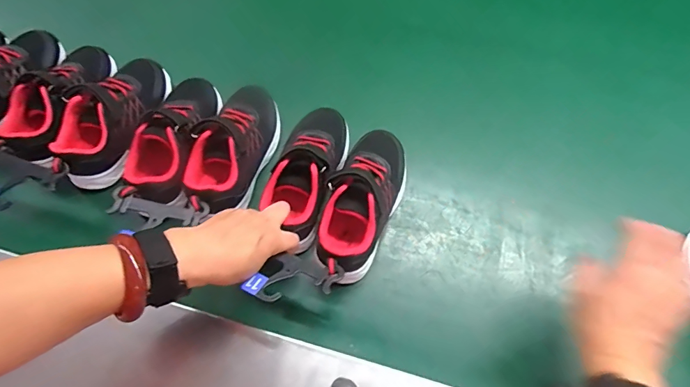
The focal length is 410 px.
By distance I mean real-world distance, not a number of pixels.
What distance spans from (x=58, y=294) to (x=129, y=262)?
5.1 centimetres

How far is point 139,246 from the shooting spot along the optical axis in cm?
33.1

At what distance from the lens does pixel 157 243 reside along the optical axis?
1.088 feet

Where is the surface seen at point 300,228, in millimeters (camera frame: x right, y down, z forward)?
(-49, 39, 451)

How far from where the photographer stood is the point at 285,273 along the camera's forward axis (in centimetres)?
40.8

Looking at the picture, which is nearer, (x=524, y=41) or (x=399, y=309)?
(x=399, y=309)

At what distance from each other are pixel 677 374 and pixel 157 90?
731 mm

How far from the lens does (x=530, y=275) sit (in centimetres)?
47.7

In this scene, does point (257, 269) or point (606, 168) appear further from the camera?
point (606, 168)

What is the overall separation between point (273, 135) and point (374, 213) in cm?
18.7

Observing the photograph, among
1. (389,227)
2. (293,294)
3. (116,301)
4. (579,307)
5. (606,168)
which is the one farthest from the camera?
(606,168)

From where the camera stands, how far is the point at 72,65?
54.9cm

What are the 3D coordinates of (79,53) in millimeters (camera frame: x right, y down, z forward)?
(-377, -199, 582)

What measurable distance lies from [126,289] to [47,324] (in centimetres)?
5.3

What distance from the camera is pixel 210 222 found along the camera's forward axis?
0.392 metres

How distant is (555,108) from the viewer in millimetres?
747

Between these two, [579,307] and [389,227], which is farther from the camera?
[389,227]

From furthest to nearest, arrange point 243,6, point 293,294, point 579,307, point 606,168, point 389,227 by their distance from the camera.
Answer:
point 243,6
point 606,168
point 389,227
point 293,294
point 579,307

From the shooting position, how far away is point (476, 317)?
0.460 metres

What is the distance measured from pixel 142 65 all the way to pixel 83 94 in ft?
0.345

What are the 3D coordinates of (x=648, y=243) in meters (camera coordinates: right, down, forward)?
(0.251, 0.041, 0.338)

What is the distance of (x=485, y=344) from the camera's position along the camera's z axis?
0.450 metres

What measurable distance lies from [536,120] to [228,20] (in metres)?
1.216
